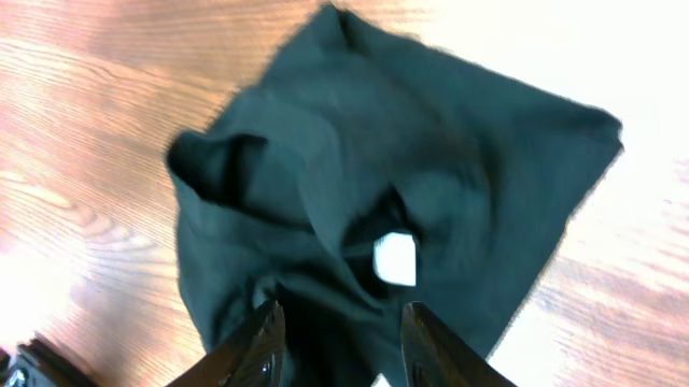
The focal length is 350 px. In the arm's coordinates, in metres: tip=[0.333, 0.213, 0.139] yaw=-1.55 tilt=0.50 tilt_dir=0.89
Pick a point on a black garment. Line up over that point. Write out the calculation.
Black garment: at (381, 140)
Spot straight below the gripper: (418, 234)
Error right in the picture ≈ -0.018 m
Error up in the picture ≈ 0.051 m
Picture right, in the arm's axes = (cos(yaw), sin(yaw)) = (cos(-1.55), sin(-1.55)) = (0.021, -1.000)
Picture up, in the arm's axes = (-sin(yaw), cos(yaw)) = (1.000, 0.021)
Move = error right × picture right + error up × picture up = -0.018 × (0.021, -1.000) + 0.051 × (1.000, 0.021) = (0.051, 0.019) m
New position = tip + move = (0.333, 0.213) + (0.051, 0.019) = (0.384, 0.232) m
Distance to move = √(0.051² + 0.019²) = 0.054 m
Lined up to begin with (within 0.02 m)? 0.054 ≥ 0.02, so no
